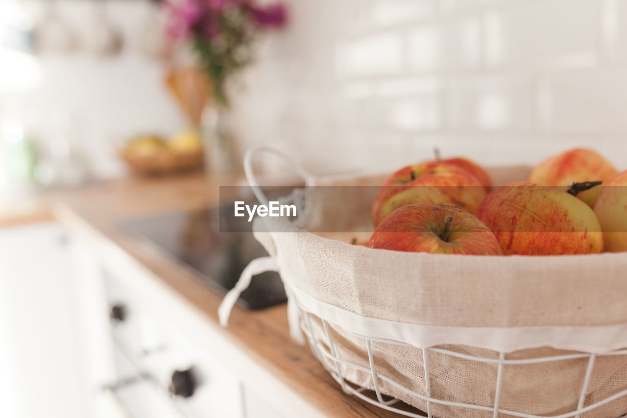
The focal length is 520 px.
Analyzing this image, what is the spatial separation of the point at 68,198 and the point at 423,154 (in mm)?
1042

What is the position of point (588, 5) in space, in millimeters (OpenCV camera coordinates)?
(375, -278, 704)

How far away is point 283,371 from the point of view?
1.40 feet

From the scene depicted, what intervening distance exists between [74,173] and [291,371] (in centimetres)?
165

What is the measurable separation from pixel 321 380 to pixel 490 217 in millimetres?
184

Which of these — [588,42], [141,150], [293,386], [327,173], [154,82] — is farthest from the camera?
[154,82]

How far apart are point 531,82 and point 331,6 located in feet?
2.11

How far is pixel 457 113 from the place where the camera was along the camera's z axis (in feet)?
3.21

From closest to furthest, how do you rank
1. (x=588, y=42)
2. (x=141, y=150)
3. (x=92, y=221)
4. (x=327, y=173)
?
1. (x=588, y=42)
2. (x=92, y=221)
3. (x=327, y=173)
4. (x=141, y=150)

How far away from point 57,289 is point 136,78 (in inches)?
44.8

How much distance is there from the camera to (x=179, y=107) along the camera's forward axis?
2234 mm

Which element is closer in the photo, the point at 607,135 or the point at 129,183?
the point at 607,135

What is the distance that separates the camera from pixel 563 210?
1.06 ft

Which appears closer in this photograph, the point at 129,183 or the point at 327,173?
the point at 327,173

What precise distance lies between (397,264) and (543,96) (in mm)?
656

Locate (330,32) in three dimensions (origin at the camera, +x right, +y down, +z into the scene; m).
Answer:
(0.04, -0.45, 1.32)

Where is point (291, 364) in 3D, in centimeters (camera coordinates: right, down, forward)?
(-2, 13, 44)

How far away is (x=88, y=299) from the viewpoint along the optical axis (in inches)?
44.8

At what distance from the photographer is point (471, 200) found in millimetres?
409

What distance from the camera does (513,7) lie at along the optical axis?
818mm

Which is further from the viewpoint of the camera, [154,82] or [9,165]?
[154,82]

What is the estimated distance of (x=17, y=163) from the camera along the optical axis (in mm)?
1830

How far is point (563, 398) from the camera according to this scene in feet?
0.96
